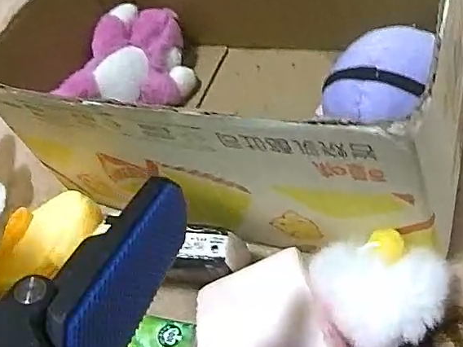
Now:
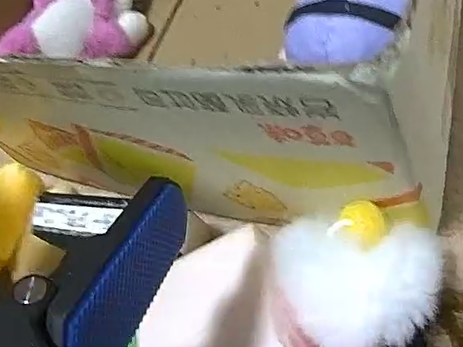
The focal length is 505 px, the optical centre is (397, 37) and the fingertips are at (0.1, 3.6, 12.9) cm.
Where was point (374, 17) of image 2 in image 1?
[400, 84]
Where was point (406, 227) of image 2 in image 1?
[421, 250]
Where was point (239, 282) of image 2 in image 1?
[284, 290]
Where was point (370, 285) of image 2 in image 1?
[392, 292]
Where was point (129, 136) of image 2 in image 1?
[197, 171]
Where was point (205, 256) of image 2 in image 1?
[253, 271]
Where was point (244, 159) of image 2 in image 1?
[293, 192]
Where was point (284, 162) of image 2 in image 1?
[327, 195]
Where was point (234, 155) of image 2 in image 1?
[285, 189]
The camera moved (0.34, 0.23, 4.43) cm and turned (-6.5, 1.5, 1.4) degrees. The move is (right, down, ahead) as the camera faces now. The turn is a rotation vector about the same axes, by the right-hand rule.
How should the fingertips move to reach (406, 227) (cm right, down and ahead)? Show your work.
Match in image 1: (421, 250)
Lens distortion: too large to triangulate
Depth ≈ 14.8 cm
Right of the camera ≈ 0.3 cm
Down from the camera ≈ 5.9 cm
From the fingertips = (right, down, depth) − fingertips = (0.3, 5.9, 14.8) − (0.1, 3.6, 12.9) = (0.2, 2.3, 1.9) cm
Between the fingers? no
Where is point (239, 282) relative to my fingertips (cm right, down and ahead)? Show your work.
Match in image 1: (284, 290)
Lens distortion: noticeable, but triangulation still works here
With the camera's turn undone = (284, 290) rotated by (6.5, -1.5, -1.4) degrees = (281, 226)
Parallax in y = 226 − 282 = -56 px
Pixels from centre = 226 − 37 = 189 px
Depth = (focal length × move down − pixels from centre × move ahead) / parallax = (505 × 0.23 − 189 × 4.43) / (-56) = (116.15 − 837.27) / (-56) = -721.12 / (-56) = 12.9 cm
Right of the camera ≈ -4.6 cm
Down from the camera ≈ 7.1 cm
From the fingertips = (right, down, depth) − fingertips = (-4.6, 7.1, 12.9) − (0.1, 3.6, 12.9) = (-4.7, 3.5, 0.0) cm
Between the fingers? no
